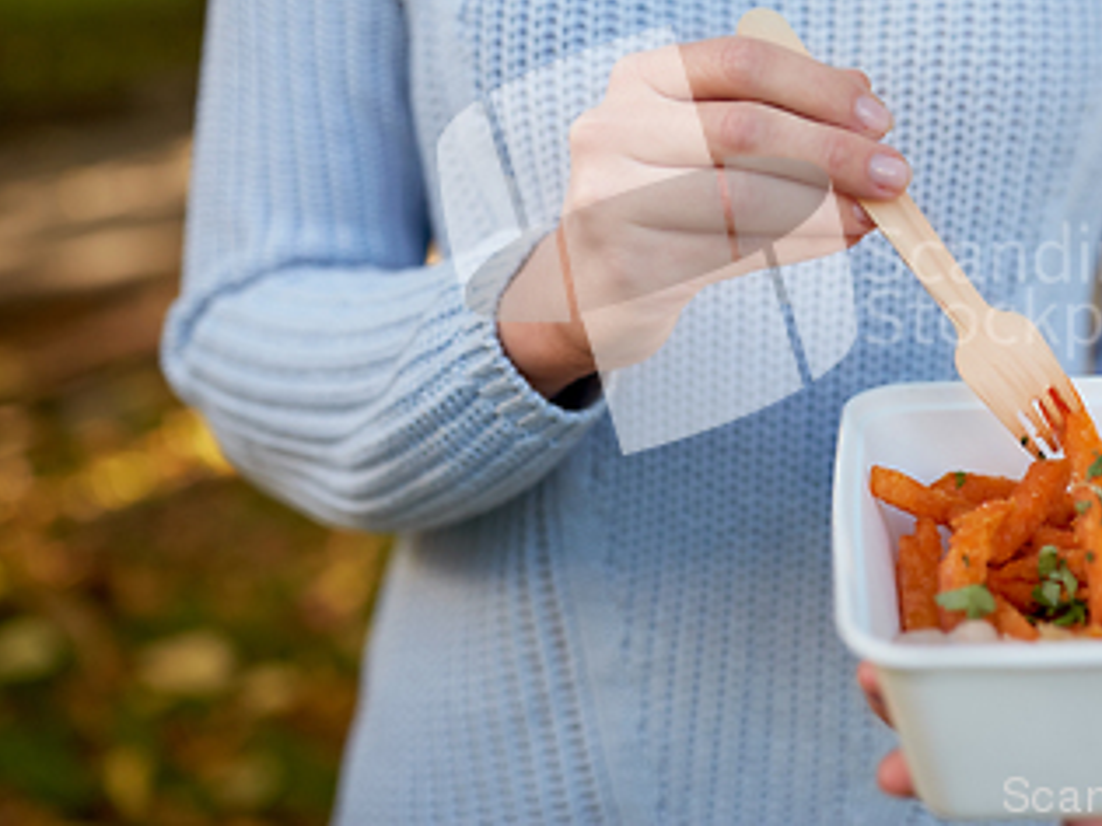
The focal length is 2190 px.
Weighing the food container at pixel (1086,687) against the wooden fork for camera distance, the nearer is the food container.
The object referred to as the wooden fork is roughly 16.3 centimetres long.
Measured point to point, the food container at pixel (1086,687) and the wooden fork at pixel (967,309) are 14.5 centimetres apart.
